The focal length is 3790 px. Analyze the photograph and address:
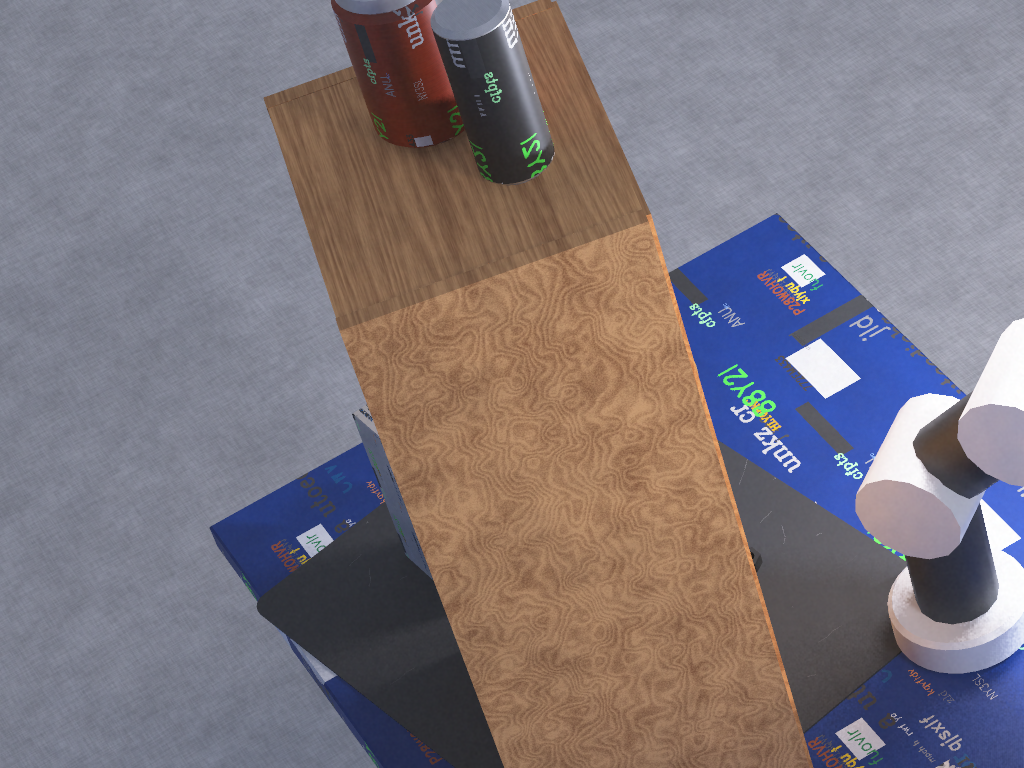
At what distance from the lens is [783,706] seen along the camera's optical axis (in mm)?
2788

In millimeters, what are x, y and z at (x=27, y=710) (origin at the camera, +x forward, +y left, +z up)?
(4151, 531, -358)

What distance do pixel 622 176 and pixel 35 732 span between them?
179.6 cm

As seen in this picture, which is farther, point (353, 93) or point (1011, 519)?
point (1011, 519)

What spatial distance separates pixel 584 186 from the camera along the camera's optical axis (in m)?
2.511

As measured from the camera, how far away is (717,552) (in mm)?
2672

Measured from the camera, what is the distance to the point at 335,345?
4.465 metres

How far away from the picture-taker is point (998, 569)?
9.598ft

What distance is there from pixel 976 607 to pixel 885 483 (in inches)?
6.36

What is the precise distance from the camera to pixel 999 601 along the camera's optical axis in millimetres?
2901

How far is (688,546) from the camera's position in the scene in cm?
266.2

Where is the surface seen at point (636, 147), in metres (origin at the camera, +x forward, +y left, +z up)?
(4.593, -0.151, 0.287)

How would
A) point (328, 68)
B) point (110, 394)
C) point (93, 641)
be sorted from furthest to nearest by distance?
point (328, 68) → point (110, 394) → point (93, 641)

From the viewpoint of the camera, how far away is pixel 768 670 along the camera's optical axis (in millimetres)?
2760

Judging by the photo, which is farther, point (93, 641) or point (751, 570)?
point (93, 641)

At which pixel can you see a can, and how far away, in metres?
(493, 89), 2.469 metres

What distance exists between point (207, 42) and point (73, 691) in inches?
44.57

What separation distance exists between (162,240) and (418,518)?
7.064 ft
